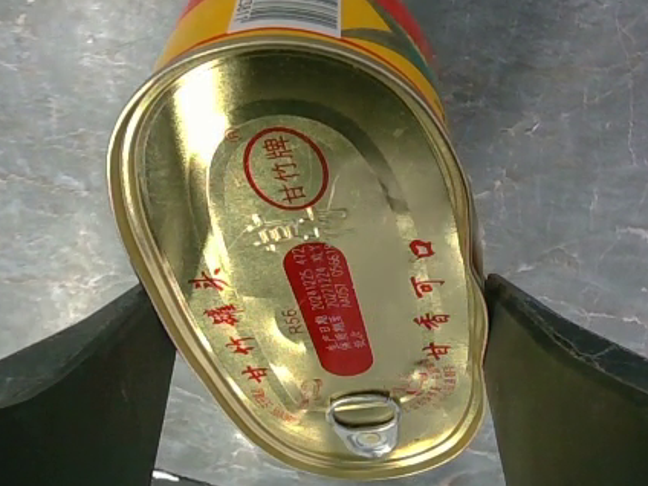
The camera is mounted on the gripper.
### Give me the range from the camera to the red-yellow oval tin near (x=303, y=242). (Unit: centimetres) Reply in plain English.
The depth is 11.9 cm.

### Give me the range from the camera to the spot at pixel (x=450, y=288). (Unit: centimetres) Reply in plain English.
The depth is 12.2 cm.

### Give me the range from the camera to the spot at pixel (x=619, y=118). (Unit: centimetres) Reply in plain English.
The depth is 19.5 cm.

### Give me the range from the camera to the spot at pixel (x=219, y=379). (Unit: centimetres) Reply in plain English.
The depth is 13.6 cm.

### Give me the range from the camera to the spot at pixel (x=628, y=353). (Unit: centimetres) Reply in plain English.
The depth is 9.6 cm.

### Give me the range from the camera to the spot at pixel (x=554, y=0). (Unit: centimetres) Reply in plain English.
The depth is 17.6 cm.

